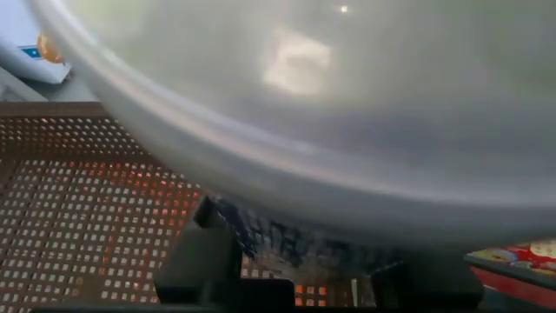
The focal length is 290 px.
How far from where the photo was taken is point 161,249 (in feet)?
0.978

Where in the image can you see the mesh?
(87, 209)

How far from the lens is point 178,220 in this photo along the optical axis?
0.312m
